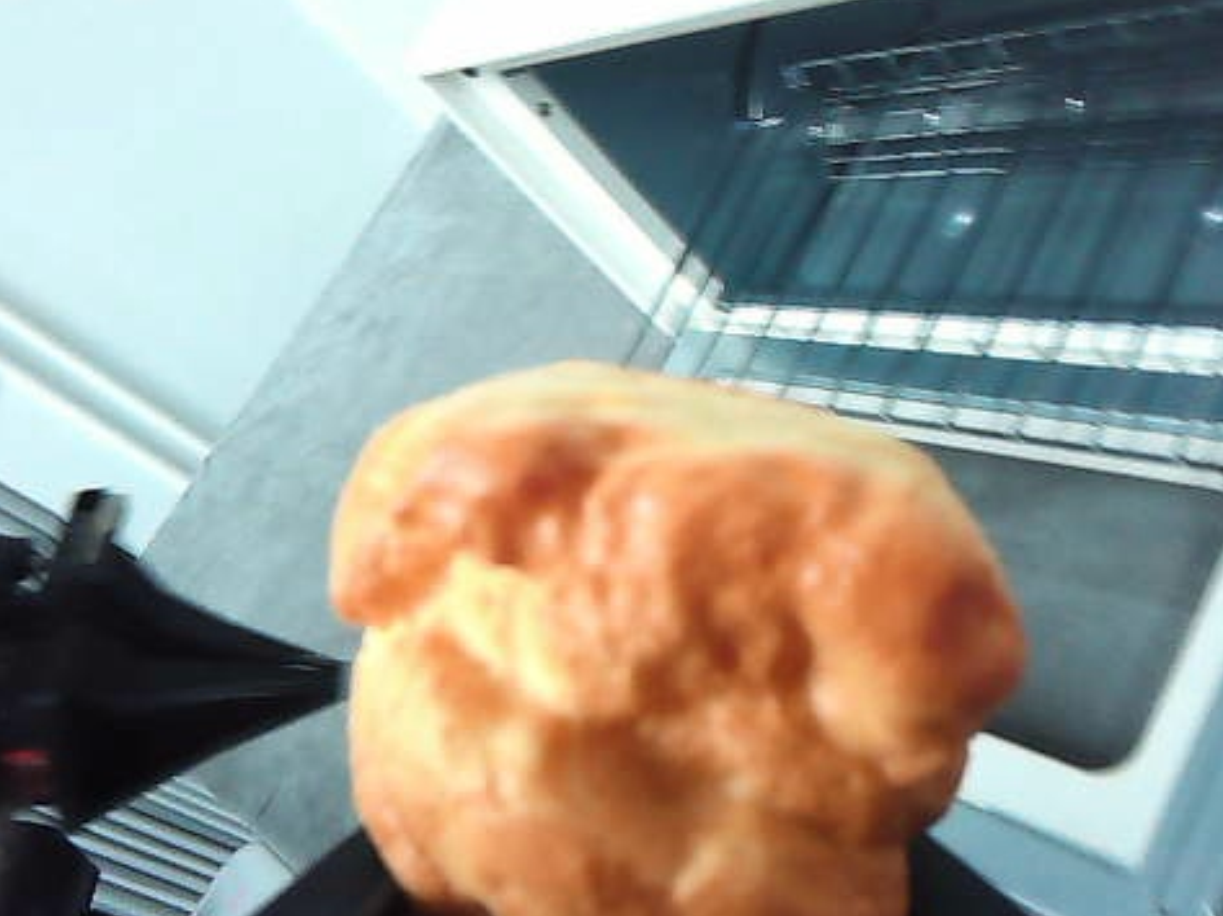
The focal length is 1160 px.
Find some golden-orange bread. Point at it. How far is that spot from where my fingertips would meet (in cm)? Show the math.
Where the fingertips would meet: at (640, 799), depth ~ 12.3 cm
Golden-orange bread: at (694, 640), depth ~ 7.5 cm
Forward = object depth - fingertip depth = 7.5 - 12.3 = -4.8 cm
Right of the fingertips ~ 0.3 cm
Down from the fingertips ~ -2.2 cm
Distance = sqrt(forward**2 + right**2 + down**2) = sqrt((-4.8)**2 + 0.3**2 + (-2.2)**2) = 5.3 cm
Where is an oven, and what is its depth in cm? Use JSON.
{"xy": [1061, 200], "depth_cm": 43.1}
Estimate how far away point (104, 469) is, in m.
1.46
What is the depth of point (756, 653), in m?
0.08
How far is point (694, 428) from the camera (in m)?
0.09
